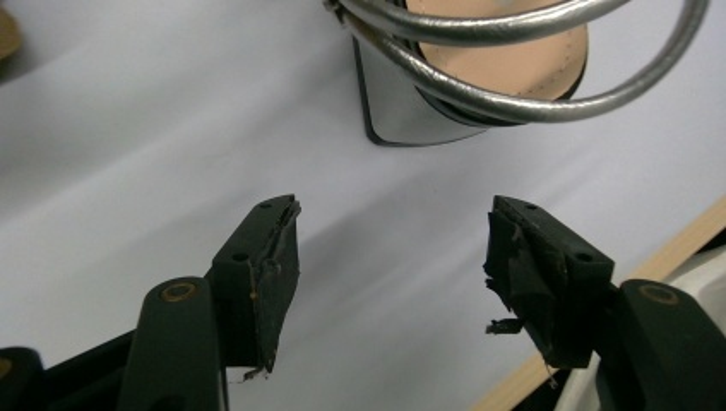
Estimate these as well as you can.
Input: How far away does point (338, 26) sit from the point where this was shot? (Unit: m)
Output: ~0.138 meters
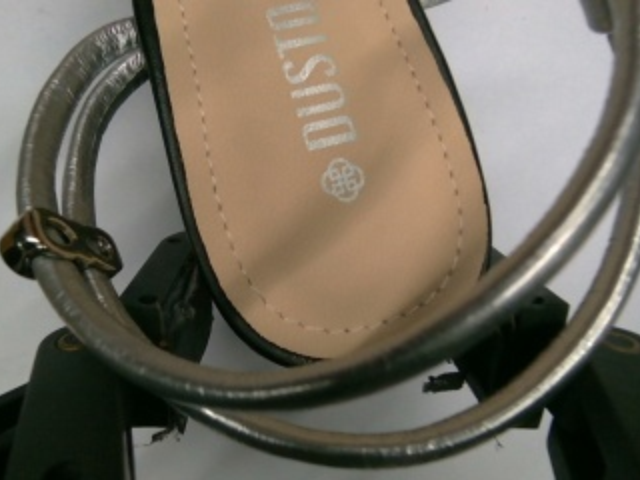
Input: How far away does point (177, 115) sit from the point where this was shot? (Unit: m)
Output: ~0.072 meters
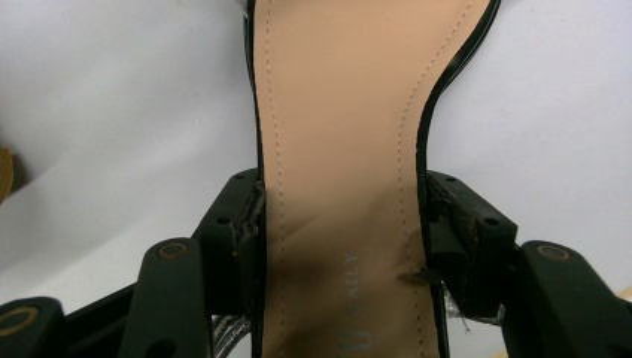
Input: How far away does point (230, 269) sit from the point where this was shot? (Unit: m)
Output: ~0.072 meters
